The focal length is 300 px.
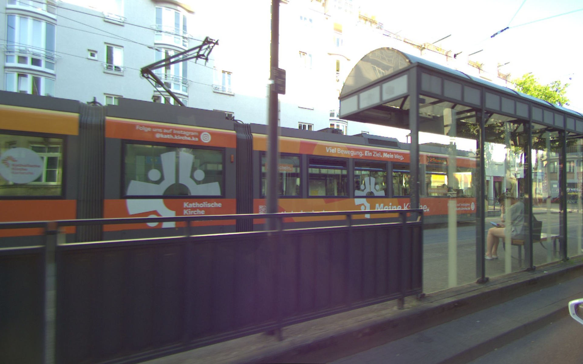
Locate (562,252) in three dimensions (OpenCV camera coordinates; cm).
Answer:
(472, 115, 525)

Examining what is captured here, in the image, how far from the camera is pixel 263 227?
325 inches

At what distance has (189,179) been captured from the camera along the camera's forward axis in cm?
733

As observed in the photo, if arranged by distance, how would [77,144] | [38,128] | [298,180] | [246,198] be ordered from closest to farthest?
[38,128] < [77,144] < [246,198] < [298,180]

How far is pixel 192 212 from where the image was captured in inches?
286

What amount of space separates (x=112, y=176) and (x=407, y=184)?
6.06 m

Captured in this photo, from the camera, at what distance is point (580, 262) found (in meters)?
5.13

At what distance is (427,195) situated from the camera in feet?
38.6

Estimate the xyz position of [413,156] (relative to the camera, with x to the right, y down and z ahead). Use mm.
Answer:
(1301, -286, 3255)

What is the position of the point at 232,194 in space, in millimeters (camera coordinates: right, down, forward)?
(-1599, 249, 7778)

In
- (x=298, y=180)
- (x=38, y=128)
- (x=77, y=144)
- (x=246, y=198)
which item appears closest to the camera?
(x=38, y=128)

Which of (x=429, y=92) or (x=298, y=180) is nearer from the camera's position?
(x=429, y=92)

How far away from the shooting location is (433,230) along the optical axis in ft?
34.5

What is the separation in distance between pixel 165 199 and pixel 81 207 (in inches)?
63.8

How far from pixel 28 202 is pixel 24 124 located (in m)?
1.45

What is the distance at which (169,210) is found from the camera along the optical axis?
7005mm

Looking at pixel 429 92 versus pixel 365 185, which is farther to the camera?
pixel 365 185

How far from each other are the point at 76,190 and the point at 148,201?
139cm

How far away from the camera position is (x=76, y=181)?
6229 millimetres

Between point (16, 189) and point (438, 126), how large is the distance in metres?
8.23

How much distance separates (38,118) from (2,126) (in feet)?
1.85

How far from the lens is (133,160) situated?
6.66m

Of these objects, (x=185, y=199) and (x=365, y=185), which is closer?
(x=185, y=199)
